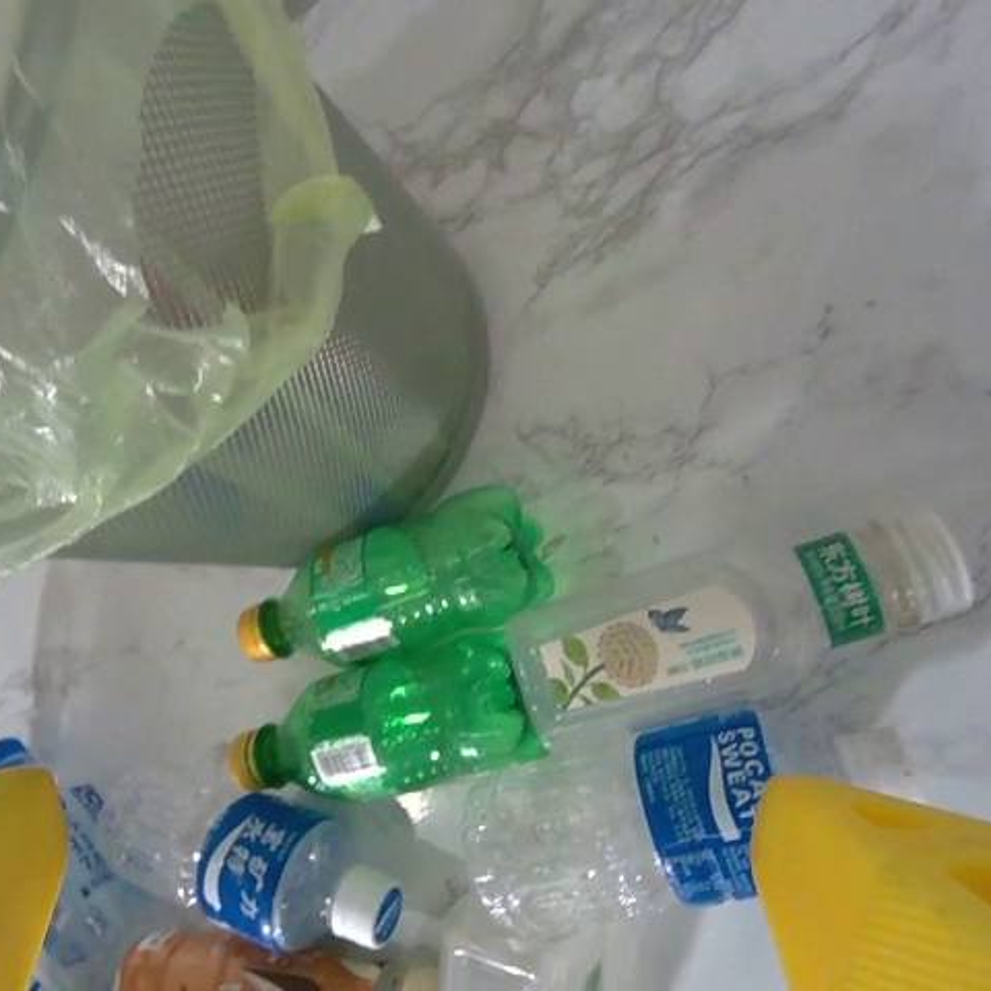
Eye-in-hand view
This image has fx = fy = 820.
Looking at the white-capped bottle at (x=705, y=630), how wide is it?
Roughly 2.1 in

How far is the white-capped bottle at (x=705, y=630) from where the picture was taken?
Roughly 11.5 in

real length of the white-capped bottle at (x=705, y=630)?
Roughly 6.3 in

If I'm looking through this camera, how far away is the blue label at (x=705, y=769)?
Roughly 11.2 in

